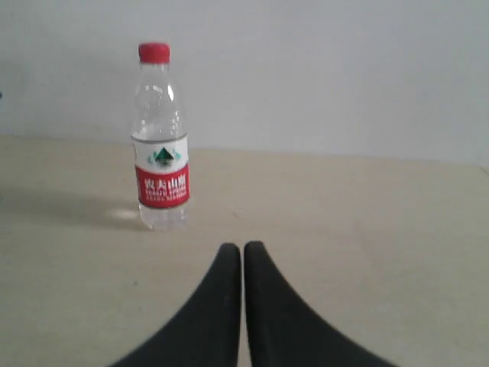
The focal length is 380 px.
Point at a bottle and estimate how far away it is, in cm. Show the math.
Location: (158, 135)
Opposite edges: (147, 42), (169, 227)
Apparent size = sqrt((169 - 147)**2 + (227 - 42)**2) = 186 px
True size ~ 21.9 cm
Distance from the camera = focal length * true size / apparent size = 380 * 21.9 / 186 = 44.7 cm
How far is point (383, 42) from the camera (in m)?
0.600
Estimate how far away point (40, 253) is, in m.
0.424
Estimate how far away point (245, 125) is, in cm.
68.6
